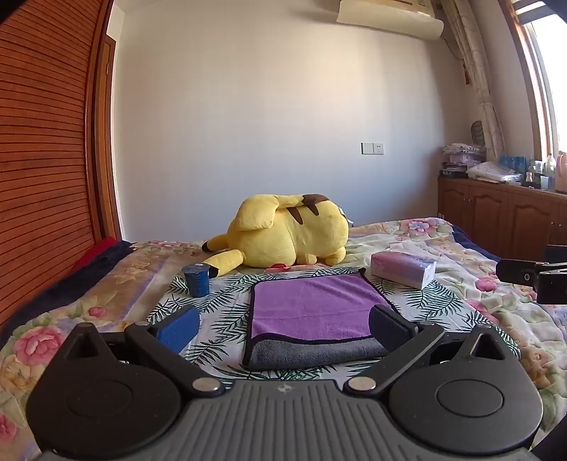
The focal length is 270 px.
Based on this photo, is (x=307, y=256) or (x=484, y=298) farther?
(x=307, y=256)

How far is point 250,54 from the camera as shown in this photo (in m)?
1.524

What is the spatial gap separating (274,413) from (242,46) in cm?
209.9

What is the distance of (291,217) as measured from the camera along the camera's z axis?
2.729 ft

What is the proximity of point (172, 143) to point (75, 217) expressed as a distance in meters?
1.177

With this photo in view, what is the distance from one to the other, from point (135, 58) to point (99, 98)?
4.051 feet

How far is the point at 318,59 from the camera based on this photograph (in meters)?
1.563

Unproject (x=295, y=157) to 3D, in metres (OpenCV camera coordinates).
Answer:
(0.063, -0.611, 1.767)

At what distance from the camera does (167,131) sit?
1635 mm

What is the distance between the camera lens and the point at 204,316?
0.512m

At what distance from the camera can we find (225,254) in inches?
29.72

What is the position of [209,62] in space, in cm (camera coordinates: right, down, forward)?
(-55.4, -132.5, 151.4)

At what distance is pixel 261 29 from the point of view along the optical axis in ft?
4.789

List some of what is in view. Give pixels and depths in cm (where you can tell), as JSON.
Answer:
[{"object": "wooden wardrobe", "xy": [43, 160]}, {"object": "yellow plush toy", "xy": [287, 234], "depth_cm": 81.3}, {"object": "purple towel", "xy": [312, 305], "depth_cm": 53.7}, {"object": "tissue pack", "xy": [404, 270], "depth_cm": 59.5}, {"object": "blue cup", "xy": [197, 280], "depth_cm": 58.2}]

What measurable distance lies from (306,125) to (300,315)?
5.102 ft

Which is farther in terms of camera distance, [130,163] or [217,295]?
[130,163]

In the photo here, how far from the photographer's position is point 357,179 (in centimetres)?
183.0

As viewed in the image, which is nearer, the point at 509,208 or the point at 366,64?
the point at 509,208
